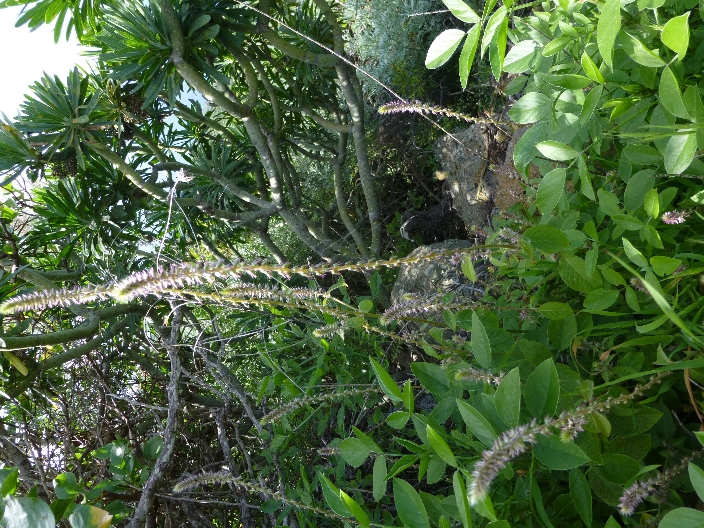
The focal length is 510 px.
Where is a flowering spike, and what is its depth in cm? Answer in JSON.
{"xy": [432, 110], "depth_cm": 68.4}
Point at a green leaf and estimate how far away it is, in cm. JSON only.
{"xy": [468, 53], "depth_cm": 48.0}
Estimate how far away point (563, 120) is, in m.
0.49
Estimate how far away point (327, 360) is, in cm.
85.9
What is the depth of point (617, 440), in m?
0.42
